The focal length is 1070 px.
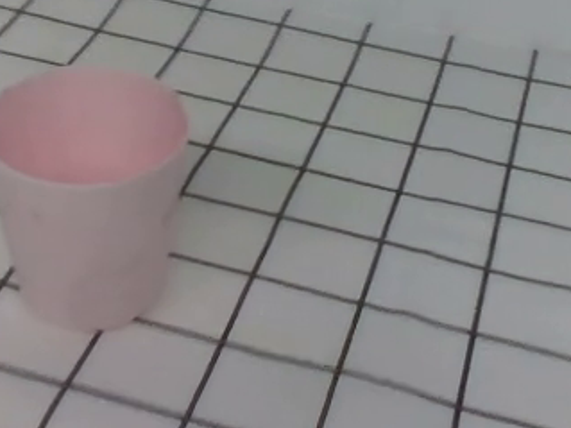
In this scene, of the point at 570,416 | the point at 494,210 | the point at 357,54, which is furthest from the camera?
the point at 357,54

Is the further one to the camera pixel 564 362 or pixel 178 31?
pixel 178 31

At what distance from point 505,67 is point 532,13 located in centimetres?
3.3

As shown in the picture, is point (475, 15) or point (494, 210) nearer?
point (494, 210)

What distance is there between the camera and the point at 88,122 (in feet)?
1.430

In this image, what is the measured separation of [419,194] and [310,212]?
5.6 cm

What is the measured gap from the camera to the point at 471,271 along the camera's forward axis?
0.476 metres

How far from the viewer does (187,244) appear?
0.472 m

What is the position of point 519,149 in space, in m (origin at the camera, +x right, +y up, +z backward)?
(0.119, 0.033, -0.545)

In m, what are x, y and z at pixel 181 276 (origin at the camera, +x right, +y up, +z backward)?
(-0.044, -0.026, -0.457)

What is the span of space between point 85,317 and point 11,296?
3.8 centimetres

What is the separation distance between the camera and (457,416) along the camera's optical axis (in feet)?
1.362

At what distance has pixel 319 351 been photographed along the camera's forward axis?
433mm

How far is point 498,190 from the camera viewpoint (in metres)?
0.520

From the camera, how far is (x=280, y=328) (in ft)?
1.443

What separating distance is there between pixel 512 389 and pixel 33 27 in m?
0.331

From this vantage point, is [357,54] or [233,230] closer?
[233,230]

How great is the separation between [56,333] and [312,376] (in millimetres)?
102

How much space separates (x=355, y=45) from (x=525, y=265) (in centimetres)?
18.4

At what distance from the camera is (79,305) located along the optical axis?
1.378ft

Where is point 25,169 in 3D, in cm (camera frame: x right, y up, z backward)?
(-10.1, 1.7, -41.9)

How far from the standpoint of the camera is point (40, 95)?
424mm

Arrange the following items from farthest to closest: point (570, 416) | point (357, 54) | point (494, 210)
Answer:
point (357, 54), point (494, 210), point (570, 416)
